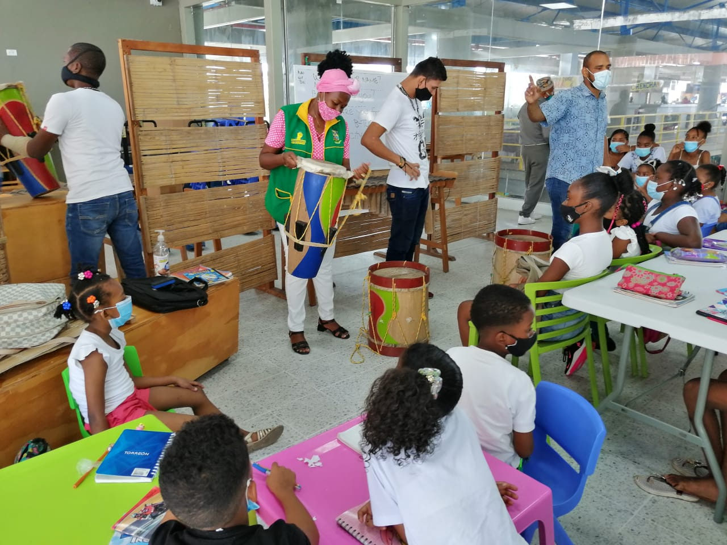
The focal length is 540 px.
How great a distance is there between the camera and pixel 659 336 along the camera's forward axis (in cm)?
311

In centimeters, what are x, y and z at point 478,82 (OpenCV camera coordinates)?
(108, -178, 508)

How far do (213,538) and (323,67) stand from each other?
3.03 metres

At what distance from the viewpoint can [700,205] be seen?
3.74 m

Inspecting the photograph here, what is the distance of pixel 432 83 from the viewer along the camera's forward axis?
3.33 metres

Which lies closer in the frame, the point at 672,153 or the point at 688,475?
the point at 688,475

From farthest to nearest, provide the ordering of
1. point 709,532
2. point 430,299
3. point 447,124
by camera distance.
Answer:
point 447,124, point 430,299, point 709,532

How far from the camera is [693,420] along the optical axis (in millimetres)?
2043

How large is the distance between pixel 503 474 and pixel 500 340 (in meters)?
0.54

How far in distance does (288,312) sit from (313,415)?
3.78 feet

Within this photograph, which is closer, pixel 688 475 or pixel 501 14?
pixel 688 475

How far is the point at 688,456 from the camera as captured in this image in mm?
2322

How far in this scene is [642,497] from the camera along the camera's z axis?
2.08 metres

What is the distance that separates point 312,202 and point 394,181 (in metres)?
0.93

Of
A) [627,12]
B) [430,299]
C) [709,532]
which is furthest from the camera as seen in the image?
[627,12]

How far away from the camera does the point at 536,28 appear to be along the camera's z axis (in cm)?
688

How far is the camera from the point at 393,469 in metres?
1.11

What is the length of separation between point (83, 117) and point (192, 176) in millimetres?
768

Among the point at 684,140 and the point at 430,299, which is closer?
the point at 430,299

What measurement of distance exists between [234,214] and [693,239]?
2.85 m

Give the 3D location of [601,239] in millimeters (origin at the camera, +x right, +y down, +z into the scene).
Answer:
(1110, -153, 2529)

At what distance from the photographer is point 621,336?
11.4 feet

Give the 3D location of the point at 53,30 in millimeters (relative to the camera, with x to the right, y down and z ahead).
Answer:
(-3591, -2796, 6266)
